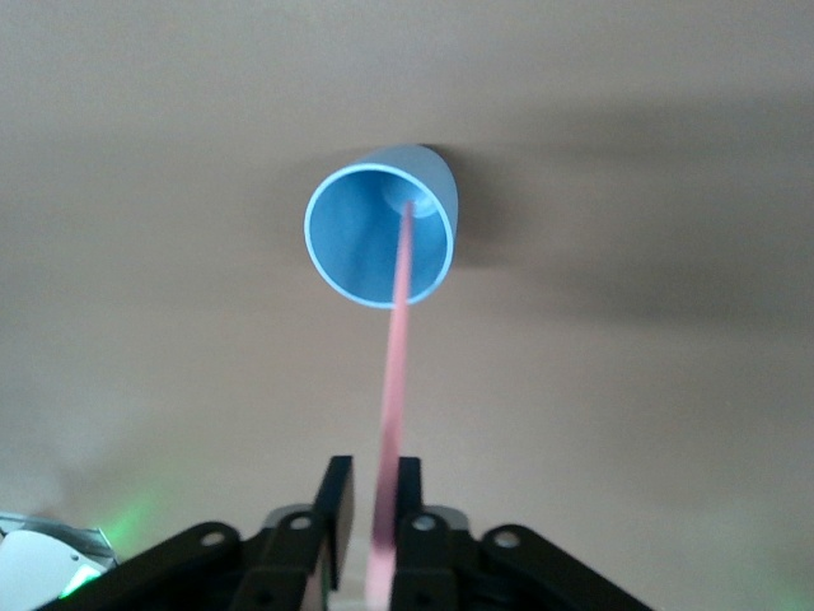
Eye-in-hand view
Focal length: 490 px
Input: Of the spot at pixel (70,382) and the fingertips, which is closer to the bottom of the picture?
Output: the fingertips
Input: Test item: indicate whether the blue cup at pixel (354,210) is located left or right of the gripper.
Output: left
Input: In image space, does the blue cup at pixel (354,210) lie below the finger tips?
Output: no
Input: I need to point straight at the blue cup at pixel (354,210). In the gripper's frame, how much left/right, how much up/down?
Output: left 23mm; up 103mm
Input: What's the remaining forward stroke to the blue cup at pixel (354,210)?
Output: 164mm
